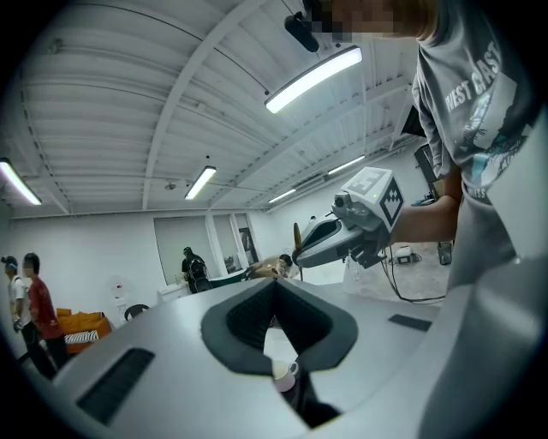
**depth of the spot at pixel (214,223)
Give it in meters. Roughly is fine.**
3.9 metres

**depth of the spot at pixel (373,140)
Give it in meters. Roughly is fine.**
2.5 metres

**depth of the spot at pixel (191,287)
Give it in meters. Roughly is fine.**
2.1 metres

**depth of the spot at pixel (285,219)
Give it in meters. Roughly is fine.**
5.1 metres

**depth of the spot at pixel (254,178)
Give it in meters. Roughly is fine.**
3.2 metres

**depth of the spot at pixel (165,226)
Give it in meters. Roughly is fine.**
2.7 metres

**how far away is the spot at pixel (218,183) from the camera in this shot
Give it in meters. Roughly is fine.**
2.7 metres

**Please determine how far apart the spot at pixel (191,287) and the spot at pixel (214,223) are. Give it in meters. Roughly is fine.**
2.2 metres

